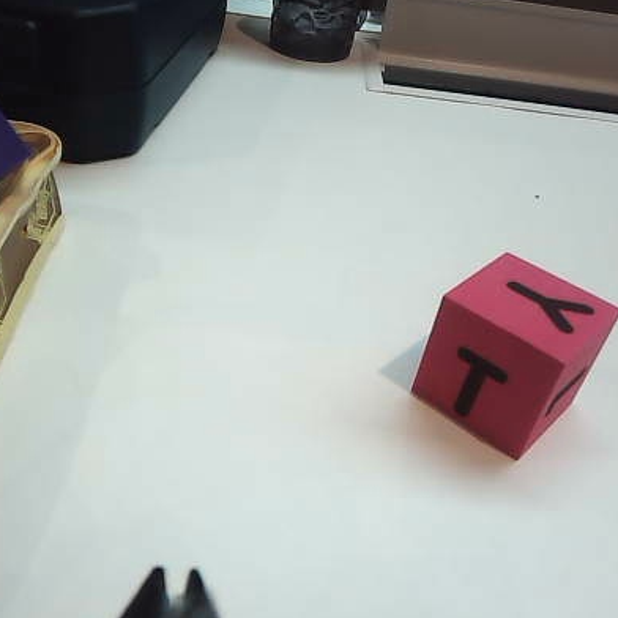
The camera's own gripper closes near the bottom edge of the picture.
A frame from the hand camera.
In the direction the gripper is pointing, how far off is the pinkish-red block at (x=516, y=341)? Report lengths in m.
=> 0.155 m.
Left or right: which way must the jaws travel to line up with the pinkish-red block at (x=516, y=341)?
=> Right.
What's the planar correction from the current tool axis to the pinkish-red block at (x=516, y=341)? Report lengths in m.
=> Right by 0.105 m, down by 0.054 m.
